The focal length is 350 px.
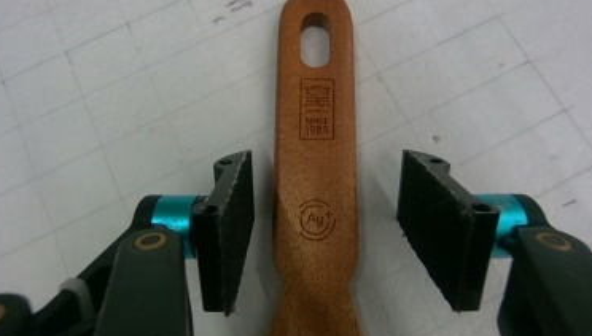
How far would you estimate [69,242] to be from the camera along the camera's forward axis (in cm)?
10.9

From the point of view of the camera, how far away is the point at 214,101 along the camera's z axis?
11.7 centimetres

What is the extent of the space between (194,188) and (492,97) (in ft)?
0.337

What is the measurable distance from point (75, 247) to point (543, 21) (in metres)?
0.175

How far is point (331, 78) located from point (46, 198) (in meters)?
0.101

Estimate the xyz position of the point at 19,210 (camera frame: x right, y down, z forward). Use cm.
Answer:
(-9.1, 1.4, 11.2)

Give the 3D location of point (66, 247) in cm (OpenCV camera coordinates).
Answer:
(-7.4, 2.5, 10.9)

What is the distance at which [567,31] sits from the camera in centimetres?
11.9

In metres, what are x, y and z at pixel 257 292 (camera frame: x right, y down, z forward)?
(-0.012, 0.038, 0.105)

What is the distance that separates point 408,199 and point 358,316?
4.0cm

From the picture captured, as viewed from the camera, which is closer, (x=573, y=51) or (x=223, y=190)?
(x=223, y=190)

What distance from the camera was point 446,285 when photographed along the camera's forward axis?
7.2 centimetres

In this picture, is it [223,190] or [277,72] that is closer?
[223,190]

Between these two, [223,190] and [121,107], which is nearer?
[223,190]

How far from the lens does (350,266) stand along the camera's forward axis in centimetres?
9.7

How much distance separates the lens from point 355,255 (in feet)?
0.321

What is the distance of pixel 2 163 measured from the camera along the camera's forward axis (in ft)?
0.378

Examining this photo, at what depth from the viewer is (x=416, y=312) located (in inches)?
4.05

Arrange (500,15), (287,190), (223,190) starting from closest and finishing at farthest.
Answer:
(223,190) → (287,190) → (500,15)

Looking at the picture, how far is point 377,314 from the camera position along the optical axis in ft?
0.338

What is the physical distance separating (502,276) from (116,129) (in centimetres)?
12.5

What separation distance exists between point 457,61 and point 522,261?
79 mm

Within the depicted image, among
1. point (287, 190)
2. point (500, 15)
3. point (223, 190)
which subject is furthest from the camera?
point (500, 15)
